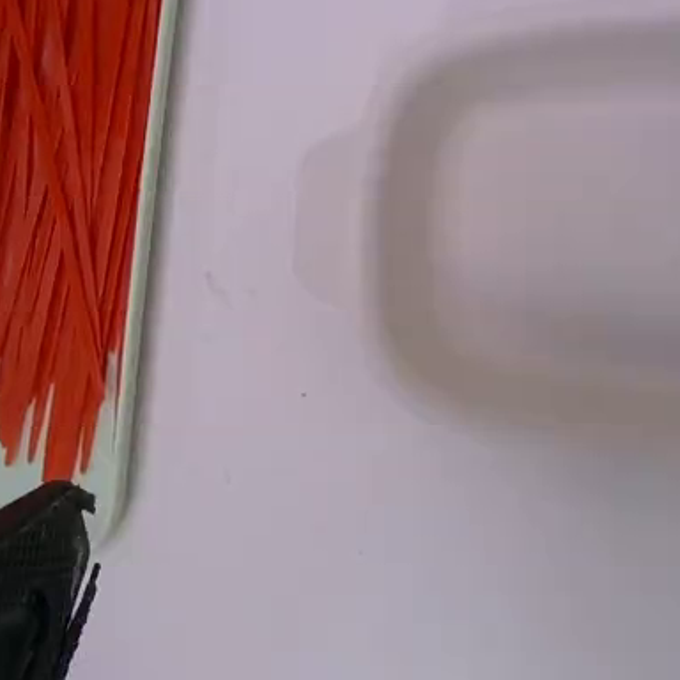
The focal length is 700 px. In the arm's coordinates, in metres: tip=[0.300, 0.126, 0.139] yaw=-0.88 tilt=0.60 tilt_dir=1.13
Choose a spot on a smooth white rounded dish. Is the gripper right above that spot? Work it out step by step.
Smooth white rounded dish: at (378, 255)
Where the gripper would land: (550, 390)
Offset right in the image ≈ -0.057 m
Offset up in the image ≈ 0.049 m
Image right, in the arm's axes = (cos(yaw), sin(yaw)) = (cos(-0.88), sin(-0.88)) = (0.637, -0.771)
Image up, in the arm's axes = (-sin(yaw), cos(yaw)) = (0.771, 0.637)
Move = offset right × image right + offset up × image up = -0.057 × (0.637, -0.771) + 0.049 × (0.771, 0.637) = (0.001, 0.075) m
Target = tip + move = (0.300, 0.126) + (0.001, 0.075) = (0.301, 0.201) m
Distance to move = √(0.001² + 0.075²) = 0.075 m
Lined up (within 0.02 m)? 0.075 ≥ 0.02, so no
